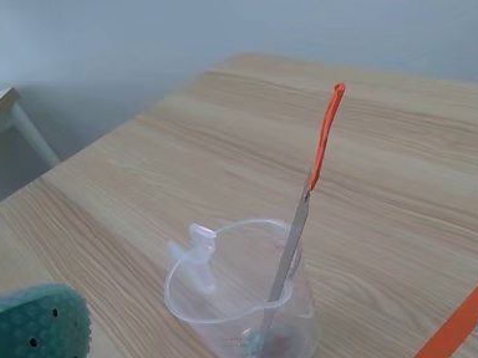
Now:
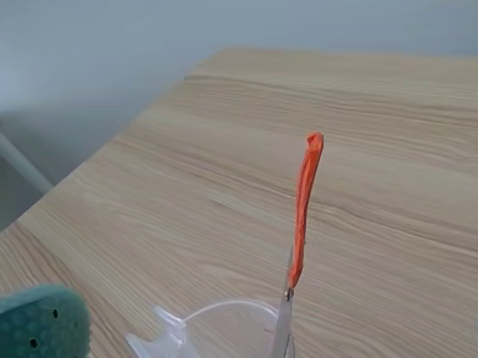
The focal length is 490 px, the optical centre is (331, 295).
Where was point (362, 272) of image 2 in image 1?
[349, 229]
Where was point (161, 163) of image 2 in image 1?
[181, 139]
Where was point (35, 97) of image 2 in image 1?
[56, 76]
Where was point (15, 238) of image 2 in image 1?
[40, 190]
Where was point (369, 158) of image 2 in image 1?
[362, 148]
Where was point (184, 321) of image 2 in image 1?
[216, 233]
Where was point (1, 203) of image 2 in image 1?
[7, 171]
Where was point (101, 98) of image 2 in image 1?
[118, 85]
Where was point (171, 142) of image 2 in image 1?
[190, 123]
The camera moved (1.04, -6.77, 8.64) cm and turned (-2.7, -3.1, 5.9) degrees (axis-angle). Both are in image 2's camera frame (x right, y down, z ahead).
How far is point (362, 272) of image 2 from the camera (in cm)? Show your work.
Match in image 1: (349, 229)
Lens distortion: small
Corrected for the turn = (349, 229) rotated by (2.7, 3.1, -5.9) degrees = (368, 202)
Shift in y = 202 - 272 = -70 px
Pixels from centre = 202 - 295 = -93 px
Depth = (focal length * move down - pixels from centre * move ahead) / shift = (490 * (-6.77) - (-93) * 8.64) / (-70) = (-3317.3 - (-803.52)) / (-70) = -2513.78 / (-70) = 35.9 cm
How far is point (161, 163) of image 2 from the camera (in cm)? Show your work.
Match in image 1: (181, 139)
Lens distortion: small
Corrected for the turn = (181, 139) rotated by (2.7, 3.1, -5.9) degrees = (191, 131)
Shift in y = 131 - 163 = -32 px
Pixels from centre = 131 - 295 = -164 px
Depth = (focal length * move down - pixels from centre * move ahead) / shift = (490 * (-6.77) - (-164) * 8.64) / (-32) = (-3317.3 - (-1416.96)) / (-32) = -1900.34 / (-32) = 59.4 cm
